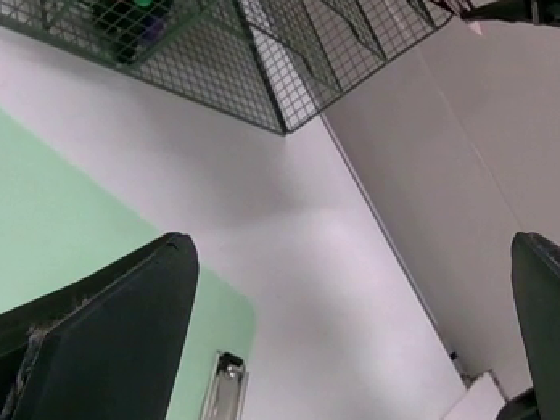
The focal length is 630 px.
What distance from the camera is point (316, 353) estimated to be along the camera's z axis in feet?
1.81

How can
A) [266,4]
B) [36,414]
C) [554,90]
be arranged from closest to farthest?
[36,414] < [554,90] < [266,4]

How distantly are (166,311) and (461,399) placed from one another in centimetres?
65.6

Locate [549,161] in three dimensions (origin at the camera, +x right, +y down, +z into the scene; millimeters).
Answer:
(337, -60, 749)

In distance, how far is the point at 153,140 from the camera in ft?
1.75

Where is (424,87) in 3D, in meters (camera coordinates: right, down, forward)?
(0.194, -0.165, 0.829)

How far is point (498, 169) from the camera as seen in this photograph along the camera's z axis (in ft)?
2.57

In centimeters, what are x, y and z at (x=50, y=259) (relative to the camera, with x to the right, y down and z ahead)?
(-13.3, 2.9, 39.6)

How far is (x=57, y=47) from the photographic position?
0.50 meters

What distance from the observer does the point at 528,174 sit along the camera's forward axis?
76.4cm

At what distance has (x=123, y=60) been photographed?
0.55 meters

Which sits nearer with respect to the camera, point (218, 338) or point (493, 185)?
point (218, 338)

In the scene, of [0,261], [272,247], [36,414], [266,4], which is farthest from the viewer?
[266,4]

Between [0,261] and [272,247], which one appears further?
[272,247]

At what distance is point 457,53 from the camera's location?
2.628ft

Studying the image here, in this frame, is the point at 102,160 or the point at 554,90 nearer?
the point at 102,160

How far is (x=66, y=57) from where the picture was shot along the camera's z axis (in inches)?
19.87

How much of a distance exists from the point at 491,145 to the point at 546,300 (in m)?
0.72

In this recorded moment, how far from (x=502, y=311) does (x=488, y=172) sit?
0.18 meters

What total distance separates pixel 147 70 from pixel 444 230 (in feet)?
1.47

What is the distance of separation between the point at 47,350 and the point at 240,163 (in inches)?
21.11

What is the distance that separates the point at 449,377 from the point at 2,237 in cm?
53.5

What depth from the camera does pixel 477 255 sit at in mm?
808
